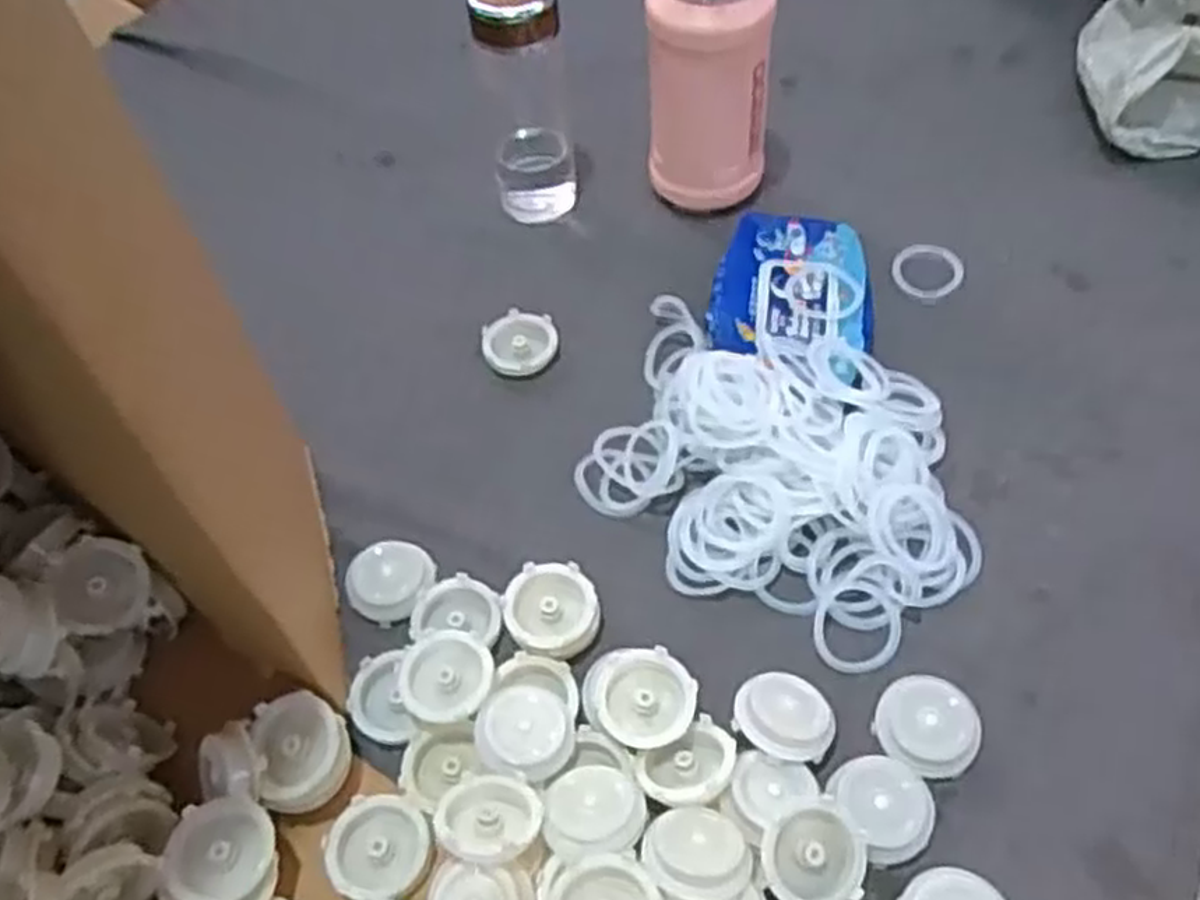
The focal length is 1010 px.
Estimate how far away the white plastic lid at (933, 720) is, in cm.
58.3
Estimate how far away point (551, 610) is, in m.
0.631
